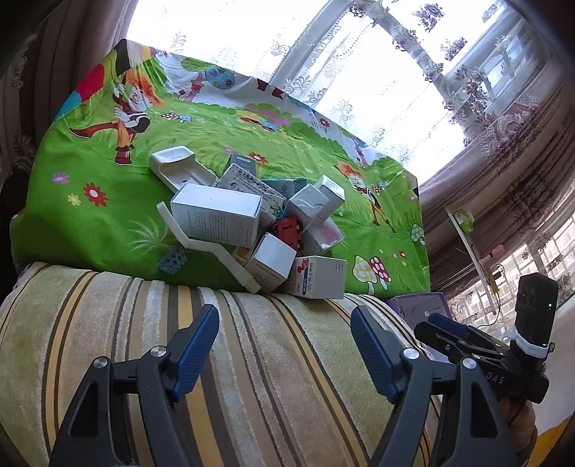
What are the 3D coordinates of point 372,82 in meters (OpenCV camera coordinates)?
(0.340, -0.636, 0.621)

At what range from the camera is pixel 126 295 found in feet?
0.431

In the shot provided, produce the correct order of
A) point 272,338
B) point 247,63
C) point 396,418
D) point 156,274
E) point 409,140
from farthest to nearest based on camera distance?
point 409,140, point 247,63, point 156,274, point 272,338, point 396,418

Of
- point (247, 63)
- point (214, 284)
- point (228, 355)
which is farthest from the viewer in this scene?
point (247, 63)

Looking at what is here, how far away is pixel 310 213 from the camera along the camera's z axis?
24.7 cm

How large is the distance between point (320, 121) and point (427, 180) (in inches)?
30.06

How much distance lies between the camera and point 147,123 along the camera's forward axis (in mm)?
295

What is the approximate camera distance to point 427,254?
162.0cm

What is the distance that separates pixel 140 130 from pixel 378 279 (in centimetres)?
49.9

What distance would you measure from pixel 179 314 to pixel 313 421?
11.5 cm

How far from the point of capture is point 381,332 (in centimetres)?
8.4

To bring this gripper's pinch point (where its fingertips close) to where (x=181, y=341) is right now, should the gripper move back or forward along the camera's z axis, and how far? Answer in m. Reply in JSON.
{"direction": "back", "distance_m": 0.053}

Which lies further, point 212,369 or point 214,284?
point 214,284

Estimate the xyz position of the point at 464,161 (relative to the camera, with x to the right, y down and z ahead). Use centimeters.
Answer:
(94.6, -45.6, 80.5)

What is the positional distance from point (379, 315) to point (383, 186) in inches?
20.97

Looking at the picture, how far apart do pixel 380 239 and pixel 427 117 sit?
78.0 centimetres

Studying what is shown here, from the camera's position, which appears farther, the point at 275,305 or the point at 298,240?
the point at 298,240

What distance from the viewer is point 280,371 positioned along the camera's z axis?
132mm

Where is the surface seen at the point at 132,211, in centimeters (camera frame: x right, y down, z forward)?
(-17.0, -4.1, 20.6)

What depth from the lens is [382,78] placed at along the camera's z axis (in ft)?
1.977

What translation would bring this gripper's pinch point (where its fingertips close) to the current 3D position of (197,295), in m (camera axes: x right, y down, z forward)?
(-0.072, 0.005, 0.041)

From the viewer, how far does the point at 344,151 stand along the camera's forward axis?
0.691 m

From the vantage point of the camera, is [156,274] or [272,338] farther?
[156,274]

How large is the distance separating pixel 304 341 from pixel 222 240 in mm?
124

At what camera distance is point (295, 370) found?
136mm

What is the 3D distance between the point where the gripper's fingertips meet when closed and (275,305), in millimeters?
72

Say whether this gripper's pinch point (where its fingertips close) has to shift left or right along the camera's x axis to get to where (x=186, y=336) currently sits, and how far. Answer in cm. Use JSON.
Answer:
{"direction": "left", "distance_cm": 4.1}
